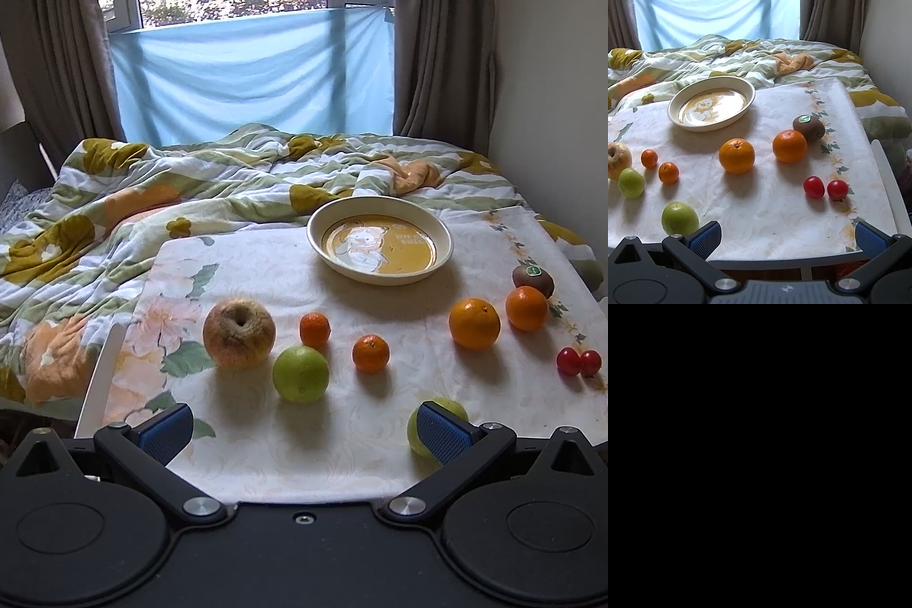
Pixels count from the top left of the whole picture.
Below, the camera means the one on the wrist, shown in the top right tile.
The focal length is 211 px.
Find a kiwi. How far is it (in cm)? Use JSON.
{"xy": [808, 128], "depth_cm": 34.6}
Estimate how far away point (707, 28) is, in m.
1.210
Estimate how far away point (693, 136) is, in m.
0.375
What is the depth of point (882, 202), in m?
0.291
